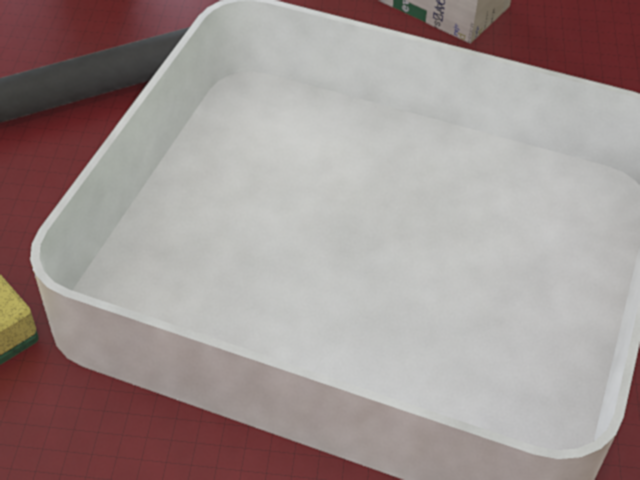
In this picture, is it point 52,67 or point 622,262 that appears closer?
point 622,262

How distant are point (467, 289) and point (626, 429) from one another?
0.106m

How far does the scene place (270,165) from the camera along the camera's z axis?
59.6cm

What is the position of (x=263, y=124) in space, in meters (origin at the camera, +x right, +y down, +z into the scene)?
(-0.034, -0.069, 0.618)

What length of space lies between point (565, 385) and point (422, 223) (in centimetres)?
12.1

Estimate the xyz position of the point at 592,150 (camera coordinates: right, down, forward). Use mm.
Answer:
(157, -52, 598)

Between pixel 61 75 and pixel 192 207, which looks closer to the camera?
pixel 192 207

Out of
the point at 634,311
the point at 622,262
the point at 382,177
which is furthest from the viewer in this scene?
the point at 382,177

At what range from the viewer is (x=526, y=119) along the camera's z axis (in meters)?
0.599

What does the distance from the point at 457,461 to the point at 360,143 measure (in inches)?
8.96

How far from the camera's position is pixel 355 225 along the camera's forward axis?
56.8 centimetres

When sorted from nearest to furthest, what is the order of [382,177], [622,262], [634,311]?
[634,311], [622,262], [382,177]

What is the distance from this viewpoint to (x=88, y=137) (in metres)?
0.612

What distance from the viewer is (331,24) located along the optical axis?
0.601 m

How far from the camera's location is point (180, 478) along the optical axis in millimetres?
470

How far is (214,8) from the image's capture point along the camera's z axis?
60.2 centimetres

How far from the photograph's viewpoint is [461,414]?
0.492 meters

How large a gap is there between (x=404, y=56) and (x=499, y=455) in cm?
26.0

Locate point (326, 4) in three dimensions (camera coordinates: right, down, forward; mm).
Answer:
(4, -159, 701)

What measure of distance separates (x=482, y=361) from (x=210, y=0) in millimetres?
330

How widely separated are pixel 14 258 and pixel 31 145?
86mm

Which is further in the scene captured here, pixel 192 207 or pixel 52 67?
pixel 52 67

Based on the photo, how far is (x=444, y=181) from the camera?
0.591 meters
